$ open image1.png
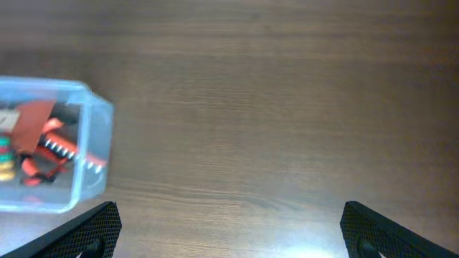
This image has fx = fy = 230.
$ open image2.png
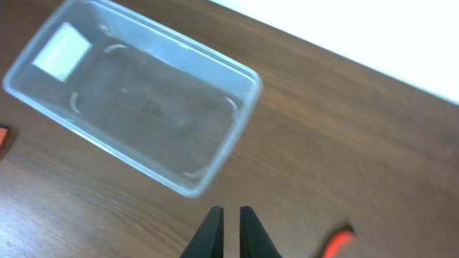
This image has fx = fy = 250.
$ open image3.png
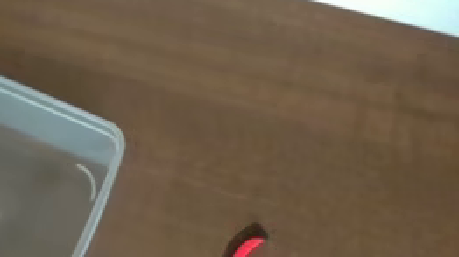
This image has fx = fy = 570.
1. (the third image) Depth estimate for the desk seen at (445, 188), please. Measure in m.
0.604 m.
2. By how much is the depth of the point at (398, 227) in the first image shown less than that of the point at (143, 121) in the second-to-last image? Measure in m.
0.357 m.
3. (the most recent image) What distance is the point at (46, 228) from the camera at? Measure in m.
0.519 m.
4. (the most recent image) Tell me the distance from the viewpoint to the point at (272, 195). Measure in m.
0.569 m.
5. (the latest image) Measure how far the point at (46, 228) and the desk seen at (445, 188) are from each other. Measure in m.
0.398 m.
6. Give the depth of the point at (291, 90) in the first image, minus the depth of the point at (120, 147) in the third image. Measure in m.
-0.112 m.
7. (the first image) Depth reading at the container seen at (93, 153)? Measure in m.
0.364 m.
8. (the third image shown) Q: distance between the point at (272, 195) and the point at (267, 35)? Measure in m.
0.179 m.
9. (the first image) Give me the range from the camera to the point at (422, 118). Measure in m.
0.418 m.
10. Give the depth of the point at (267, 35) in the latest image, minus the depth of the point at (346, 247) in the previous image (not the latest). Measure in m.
0.259 m.
